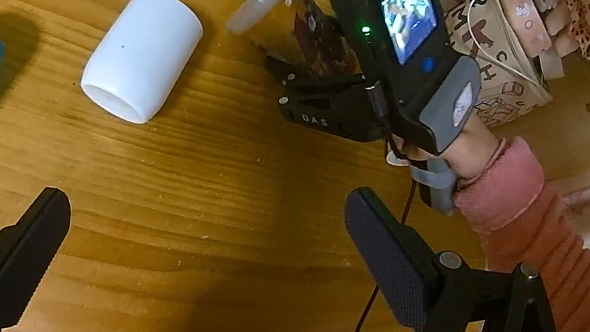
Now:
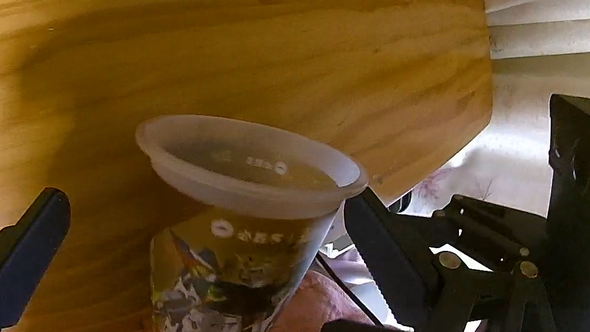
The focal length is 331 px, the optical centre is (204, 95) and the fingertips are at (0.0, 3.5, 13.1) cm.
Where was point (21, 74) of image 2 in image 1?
[166, 274]
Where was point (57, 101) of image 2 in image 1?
[179, 294]
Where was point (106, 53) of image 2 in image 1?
[215, 279]
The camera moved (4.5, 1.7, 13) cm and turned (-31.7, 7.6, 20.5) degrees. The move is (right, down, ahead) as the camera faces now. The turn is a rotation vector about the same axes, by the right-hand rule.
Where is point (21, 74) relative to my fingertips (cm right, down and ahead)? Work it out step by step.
Match in image 1: (166, 274)
Lens distortion: too large to triangulate
Depth by eye ≈ 12.9 cm
Right of the camera ≈ -8.0 cm
Down from the camera ≈ -0.9 cm
Offset = (right, down, depth) - fingertips = (-8.0, -0.9, 12.9) - (0.0, 3.5, 13.1) = (-8.0, -4.4, -0.2) cm
Between the fingers? no
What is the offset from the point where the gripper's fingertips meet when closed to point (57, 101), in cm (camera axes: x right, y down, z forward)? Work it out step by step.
Match in image 1: (179, 294)
Lens distortion: too large to triangulate
Depth by eye ≈ 13.7 cm
Right of the camera ≈ -6.6 cm
Down from the camera ≈ 0.3 cm
Offset = (right, down, depth) - fingertips = (-6.6, 0.3, 13.7) - (0.0, 3.5, 13.1) = (-6.6, -3.2, 0.6) cm
Between the fingers? no
